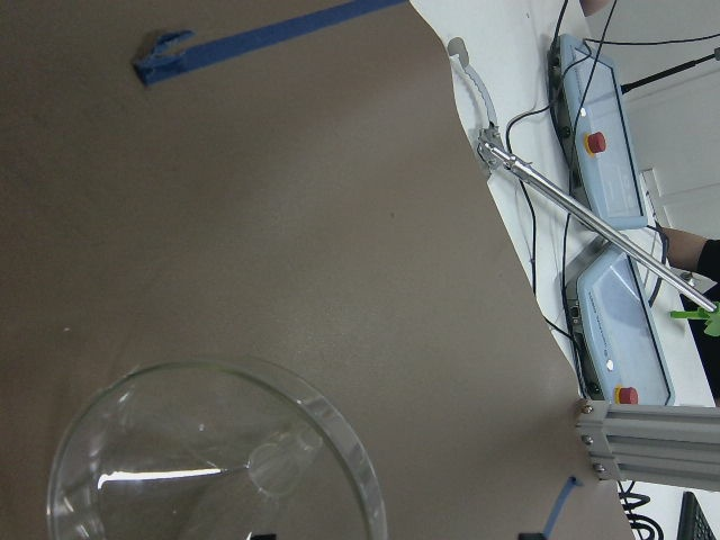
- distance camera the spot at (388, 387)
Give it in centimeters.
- Along the camera's viewing axis, the spot at (388, 387) is 30.7 cm out.
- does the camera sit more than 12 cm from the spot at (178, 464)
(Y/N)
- Y
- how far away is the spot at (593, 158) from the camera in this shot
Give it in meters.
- The depth of the spot at (593, 158) is 0.787 m.
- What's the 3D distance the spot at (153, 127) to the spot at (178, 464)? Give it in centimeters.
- As the crow flies, the spot at (153, 127) to the spot at (178, 464) is 14.3 cm.
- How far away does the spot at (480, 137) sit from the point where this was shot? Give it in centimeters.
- The range from the camera to the spot at (480, 137) is 61.0 cm.
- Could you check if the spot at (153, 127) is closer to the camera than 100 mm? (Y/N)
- N
